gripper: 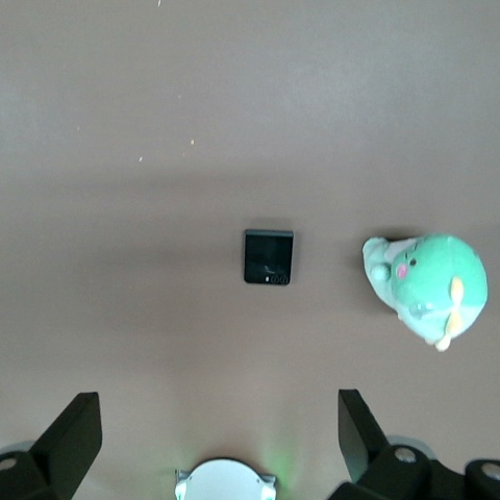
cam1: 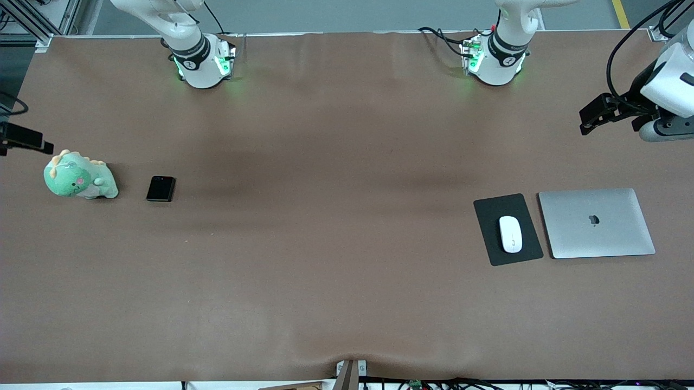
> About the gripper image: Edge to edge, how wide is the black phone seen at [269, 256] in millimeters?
Close to 72 millimetres.
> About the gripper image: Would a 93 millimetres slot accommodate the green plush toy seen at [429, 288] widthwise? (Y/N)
N
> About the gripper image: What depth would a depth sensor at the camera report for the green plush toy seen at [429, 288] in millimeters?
That's 440 millimetres.
